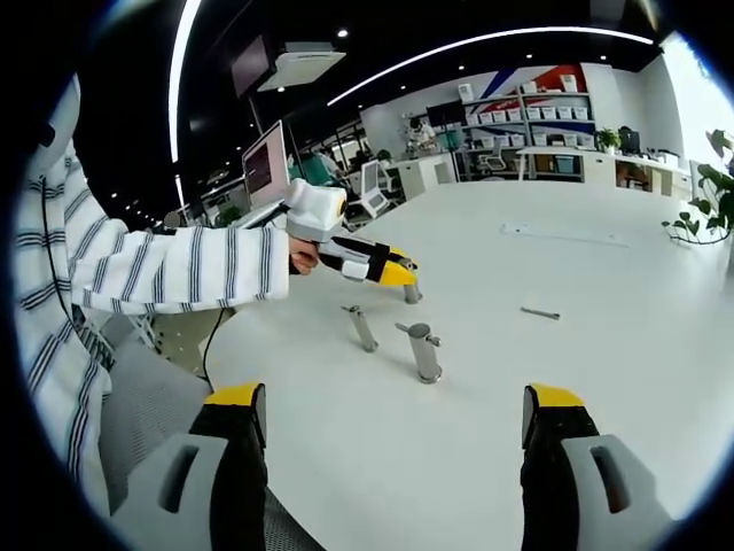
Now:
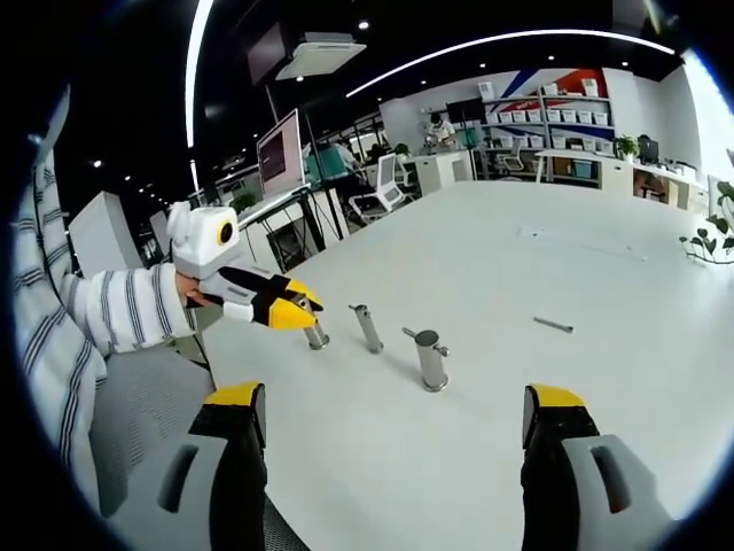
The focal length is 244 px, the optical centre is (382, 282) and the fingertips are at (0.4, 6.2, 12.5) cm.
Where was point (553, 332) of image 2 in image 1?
[540, 320]
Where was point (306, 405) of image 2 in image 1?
[306, 403]
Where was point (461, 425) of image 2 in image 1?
[458, 413]
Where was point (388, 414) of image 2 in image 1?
[386, 408]
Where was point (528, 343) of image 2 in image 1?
[515, 333]
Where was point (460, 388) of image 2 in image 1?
[454, 379]
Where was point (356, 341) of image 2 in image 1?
[350, 341]
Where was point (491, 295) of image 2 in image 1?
[478, 289]
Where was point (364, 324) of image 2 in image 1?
[358, 324]
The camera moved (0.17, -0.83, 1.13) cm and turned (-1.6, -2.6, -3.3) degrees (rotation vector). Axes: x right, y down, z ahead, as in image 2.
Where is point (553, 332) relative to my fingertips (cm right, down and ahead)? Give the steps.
Match in image 1: (540, 320)
Lens distortion: too large to triangulate
Depth by eye ≈ 22.3 cm
Right of the camera ≈ 19.3 cm
Down from the camera ≈ 5.7 cm
From the fingertips = (right, down, depth) - fingertips = (19.3, 5.7, 22.3) - (0.4, 6.2, 12.5) = (18.9, -0.5, 9.8) cm
Would the fingertips close on that exact spot? no
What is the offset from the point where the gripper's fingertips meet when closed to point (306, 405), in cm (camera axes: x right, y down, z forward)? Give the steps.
Match in image 1: (306, 403)
Lens distortion: too large to triangulate
Depth by eye ≈ 22.9 cm
Right of the camera ≈ -8.1 cm
Down from the camera ≈ 13.3 cm
From the fingertips = (right, down, depth) - fingertips = (-8.1, 13.3, 22.9) - (0.4, 6.2, 12.5) = (-8.5, 7.1, 10.4) cm
Would the fingertips close on that exact spot? no
